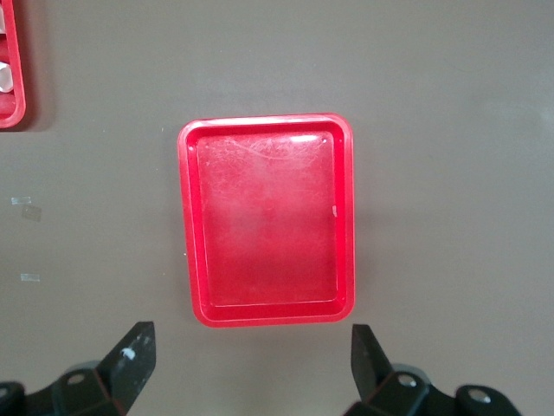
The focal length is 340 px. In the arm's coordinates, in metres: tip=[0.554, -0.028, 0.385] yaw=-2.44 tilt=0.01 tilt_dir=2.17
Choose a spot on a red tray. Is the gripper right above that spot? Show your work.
Red tray: pixel (267, 218)
Spot straight below the gripper: (270, 215)
Gap right in the image ≈ -0.007 m
Gap up in the image ≈ -0.005 m
Image right, in the arm's axes = (cos(yaw), sin(yaw)) = (cos(-2.44), sin(-2.44)) = (-0.764, -0.645)
Image up, in the arm's axes = (-sin(yaw), cos(yaw)) = (0.645, -0.764)
Move = gap right · image right + gap up · image up = -0.007 · (-0.764, -0.645) + (-0.005) · (0.645, -0.764) = (0.002, 0.008) m
Goal = tip + move = (0.554, -0.028) + (0.002, 0.008) = (0.556, -0.020) m
Length of the move = √(0.002² + 0.008²) = 0.008 m
Lined up (within 0.02 m)? 0.008 < 0.02, so yes
